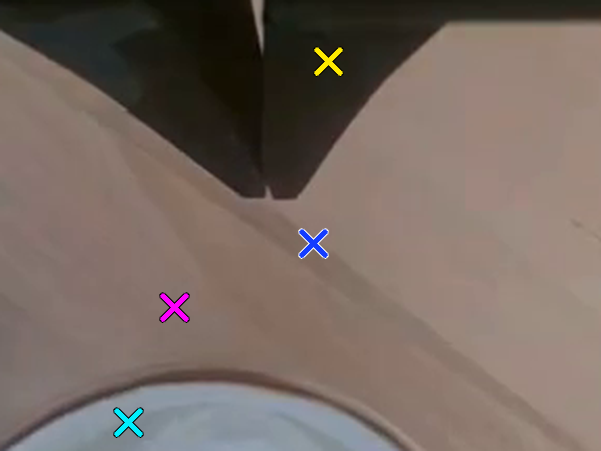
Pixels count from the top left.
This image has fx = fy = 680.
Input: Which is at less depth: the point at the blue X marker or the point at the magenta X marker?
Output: the point at the magenta X marker
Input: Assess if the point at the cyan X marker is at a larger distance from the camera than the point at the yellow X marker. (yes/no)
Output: yes
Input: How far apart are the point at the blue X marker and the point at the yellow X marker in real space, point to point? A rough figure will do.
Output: 8 in
